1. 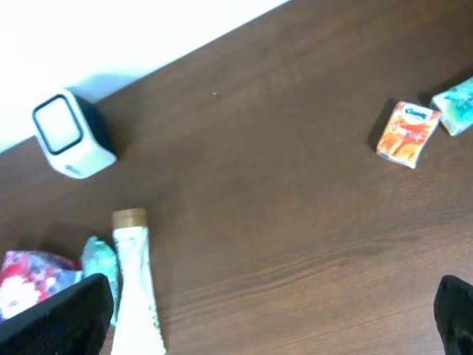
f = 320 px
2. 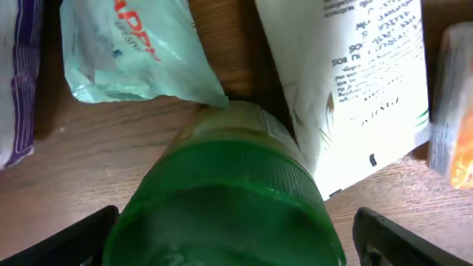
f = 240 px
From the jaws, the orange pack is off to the right as seen in the photo.
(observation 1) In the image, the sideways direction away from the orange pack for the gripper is left.
